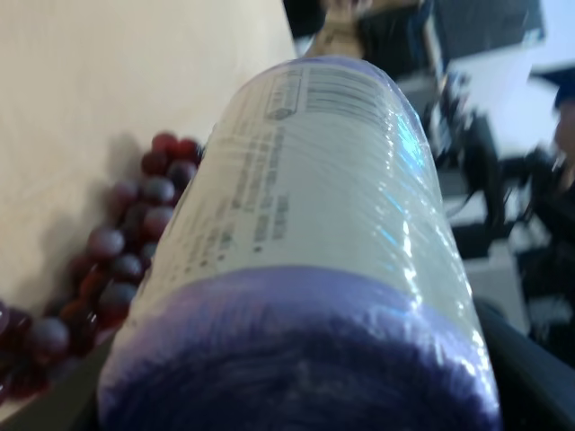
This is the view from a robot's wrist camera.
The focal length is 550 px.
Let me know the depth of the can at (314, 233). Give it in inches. 3.0 in
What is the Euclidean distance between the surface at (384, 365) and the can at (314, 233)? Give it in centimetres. 2.0 cm
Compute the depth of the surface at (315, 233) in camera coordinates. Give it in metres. 0.076 m
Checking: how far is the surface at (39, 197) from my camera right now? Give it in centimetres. 27.6 cm
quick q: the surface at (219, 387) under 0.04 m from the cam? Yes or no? no
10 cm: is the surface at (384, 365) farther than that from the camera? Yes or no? no
